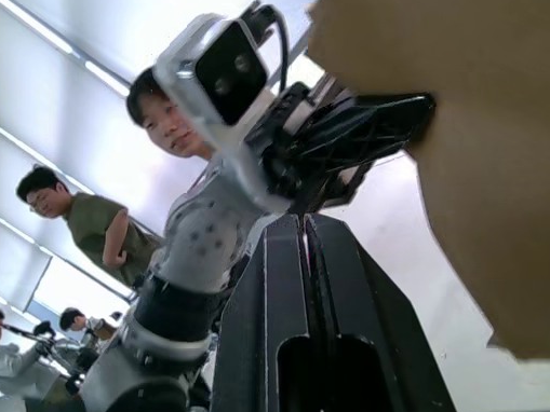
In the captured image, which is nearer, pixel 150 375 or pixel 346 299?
pixel 346 299

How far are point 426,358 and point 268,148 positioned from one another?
6.03 inches

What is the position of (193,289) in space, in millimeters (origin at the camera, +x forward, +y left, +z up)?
(272, 52, -53)

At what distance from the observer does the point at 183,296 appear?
271mm

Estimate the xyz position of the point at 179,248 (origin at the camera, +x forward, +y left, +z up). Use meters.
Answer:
(0.265, 0.059, -0.027)

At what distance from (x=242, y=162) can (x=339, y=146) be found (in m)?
0.05

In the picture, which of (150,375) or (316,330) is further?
(150,375)

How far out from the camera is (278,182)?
213 millimetres

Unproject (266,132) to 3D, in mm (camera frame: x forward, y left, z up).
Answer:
(200, 4, 35)

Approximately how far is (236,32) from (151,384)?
8.51 inches

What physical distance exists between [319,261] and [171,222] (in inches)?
8.33

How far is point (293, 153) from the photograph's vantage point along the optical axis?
0.20 meters

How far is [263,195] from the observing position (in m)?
0.22

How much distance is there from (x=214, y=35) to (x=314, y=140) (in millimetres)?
64

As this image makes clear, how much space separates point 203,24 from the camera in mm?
189

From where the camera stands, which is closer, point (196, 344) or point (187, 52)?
point (187, 52)

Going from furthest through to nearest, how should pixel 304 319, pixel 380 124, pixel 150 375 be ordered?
1. pixel 150 375
2. pixel 380 124
3. pixel 304 319

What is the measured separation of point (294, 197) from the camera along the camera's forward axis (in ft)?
0.68

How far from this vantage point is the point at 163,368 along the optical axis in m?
0.27

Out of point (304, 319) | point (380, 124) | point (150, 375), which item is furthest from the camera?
point (150, 375)

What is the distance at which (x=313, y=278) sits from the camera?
0.244 feet

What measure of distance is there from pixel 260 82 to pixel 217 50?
30mm

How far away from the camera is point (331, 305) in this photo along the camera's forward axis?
67 mm
